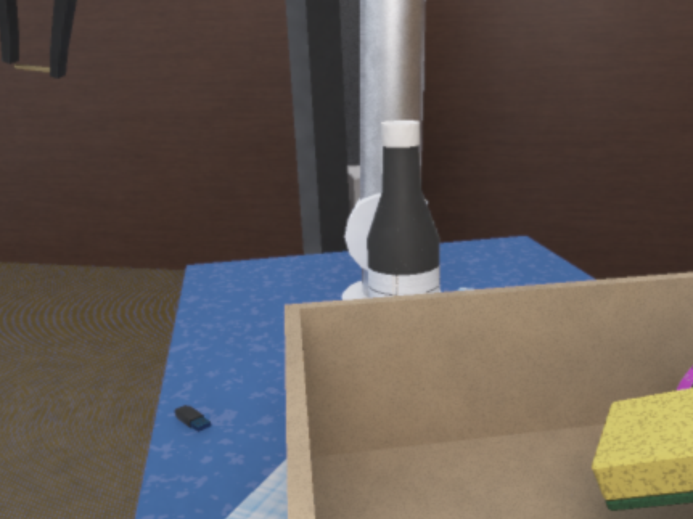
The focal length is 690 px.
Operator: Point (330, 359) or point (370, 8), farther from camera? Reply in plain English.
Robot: Of point (330, 359) and point (370, 8), the more distant from the viewpoint is point (370, 8).
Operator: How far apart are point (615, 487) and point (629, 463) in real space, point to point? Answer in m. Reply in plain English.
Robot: As the crow flies, point (615, 487) to point (629, 463) is 0.018m.
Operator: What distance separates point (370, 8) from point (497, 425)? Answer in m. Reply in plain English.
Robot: Straight-line distance, point (370, 8) to point (497, 425): 0.392m.
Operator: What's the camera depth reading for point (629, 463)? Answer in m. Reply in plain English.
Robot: From the lens, point (629, 463) is about 0.349m away.
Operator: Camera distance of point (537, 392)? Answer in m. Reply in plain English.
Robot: The camera sees point (537, 392) at a depth of 0.511m.
